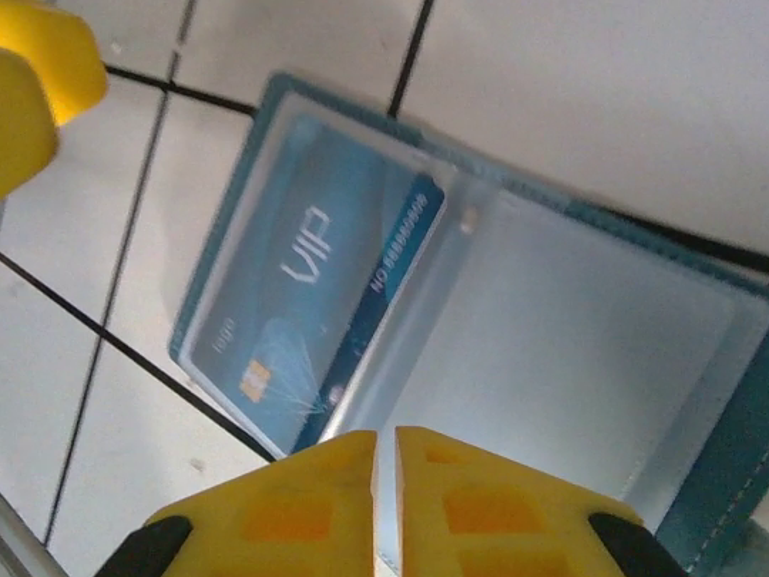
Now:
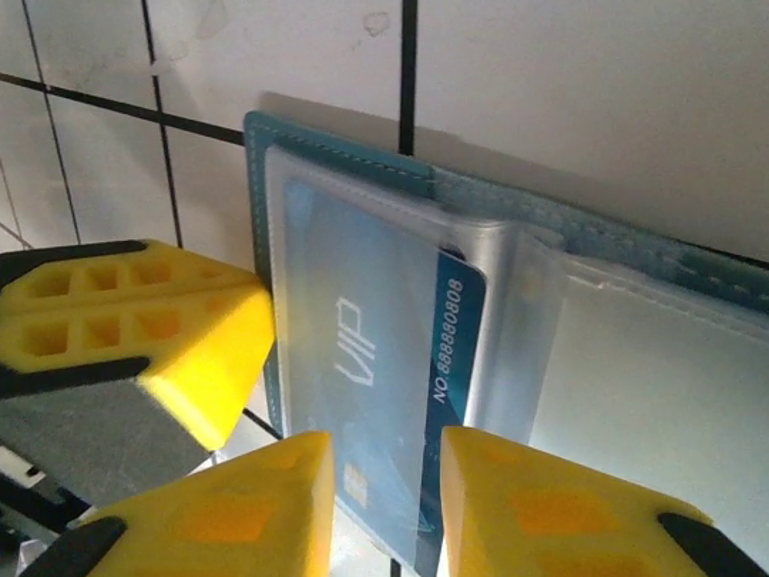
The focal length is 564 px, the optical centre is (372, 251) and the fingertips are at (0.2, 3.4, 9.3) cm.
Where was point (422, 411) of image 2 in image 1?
[355, 299]
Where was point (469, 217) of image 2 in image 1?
[442, 159]
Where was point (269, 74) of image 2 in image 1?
[289, 60]
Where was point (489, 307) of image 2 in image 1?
[439, 219]
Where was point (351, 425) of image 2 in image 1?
[275, 320]
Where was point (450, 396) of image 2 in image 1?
[386, 287]
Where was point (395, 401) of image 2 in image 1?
[331, 295]
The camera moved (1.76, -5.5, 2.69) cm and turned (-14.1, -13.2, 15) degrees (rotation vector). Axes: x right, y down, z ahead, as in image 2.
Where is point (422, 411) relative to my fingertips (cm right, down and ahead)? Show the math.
Match in image 1: (355, 299)
Lens distortion: small
With the camera's turn undone = (355, 299) rotated by (14.1, 13.2, -15) degrees = (481, 145)
Shift in y = 145 - 411 = -266 px
Pixels from centre = 145 - 251 = -106 px
Depth = (focal length * move down - pixels from centre * move ahead) / shift = (564 * (-5.5) - (-106) * 2.69) / (-266) = (-3102 - (-285.14)) / (-266) = -2816.86 / (-266) = 10.6 cm
Right of the camera = (x - centre x) * depth / focal length = (422 - 372) * 10.6 / 564 = 0.9 cm
Down from the camera = (y - centre y) * depth / focal length = (411 - 251) * 10.6 / 564 = 3.0 cm
Offset = (right, down, depth) - fingertips = (0.9, 3.0, 10.6) - (0.2, 3.4, 9.3) = (0.7, -0.4, 1.3) cm
Between the fingers? maybe
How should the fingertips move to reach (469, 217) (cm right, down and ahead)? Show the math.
Match in image 1: (442, 159)
Lens distortion: small
With the camera's turn undone = (442, 159) rotated by (14.1, 13.2, -15) degrees = (541, -37)
Shift in y = -37 - 217 = -254 px
Pixels from centre = -37 - 251 = -288 px
Depth = (focal length * move down - pixels from centre * move ahead) / shift = (564 * (-5.5) - (-288) * 2.69) / (-254) = (-3102 - (-774.72)) / (-254) = -2327.28 / (-254) = 9.2 cm
Right of the camera = (x - centre x) * depth / focal length = (469 - 372) * 9.2 / 564 = 1.6 cm
Down from the camera = (y - centre y) * depth / focal length = (217 - 251) * 9.2 / 564 = -0.6 cm
Offset = (right, down, depth) - fingertips = (1.6, -0.6, 9.2) - (0.2, 3.4, 9.3) = (1.4, -4.0, -0.1) cm
Between the fingers? no
